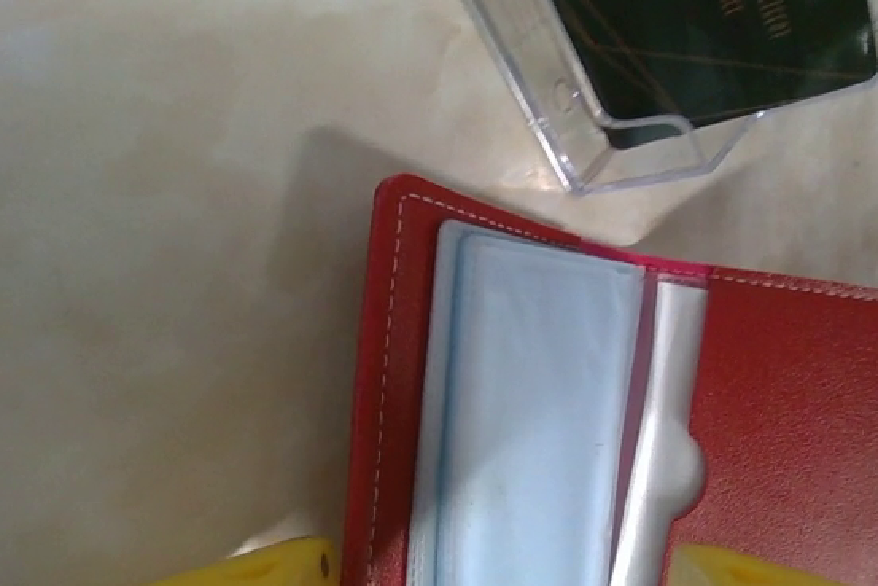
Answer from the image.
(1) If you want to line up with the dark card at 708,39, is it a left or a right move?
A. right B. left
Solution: A. right
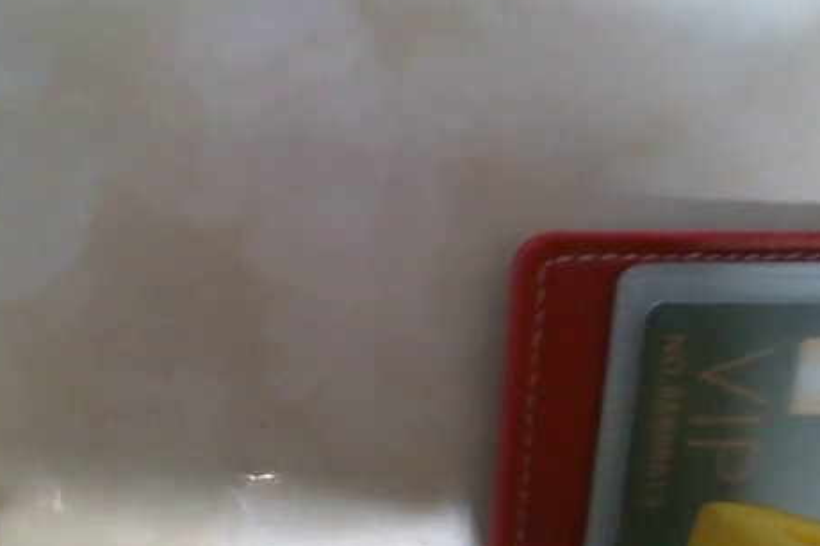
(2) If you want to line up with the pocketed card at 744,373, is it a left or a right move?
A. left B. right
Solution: B. right
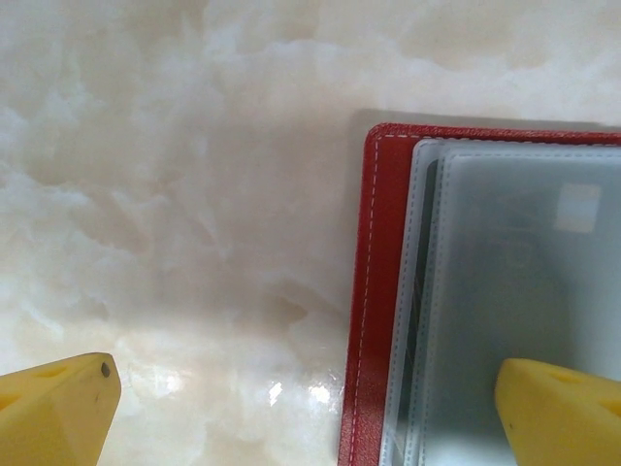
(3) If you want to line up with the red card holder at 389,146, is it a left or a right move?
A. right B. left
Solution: A. right
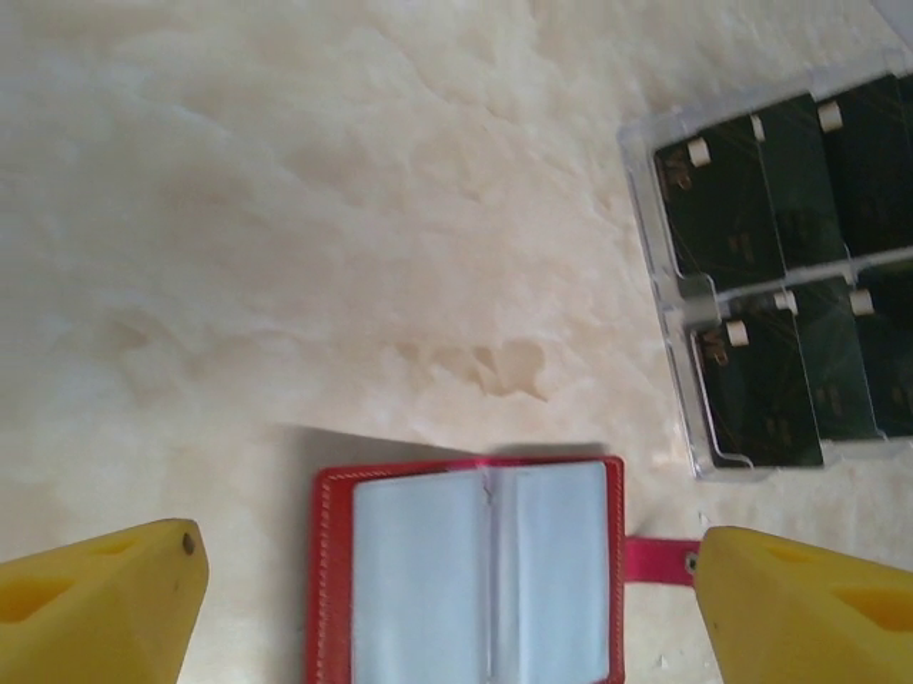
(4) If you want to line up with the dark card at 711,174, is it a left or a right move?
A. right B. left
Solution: A. right
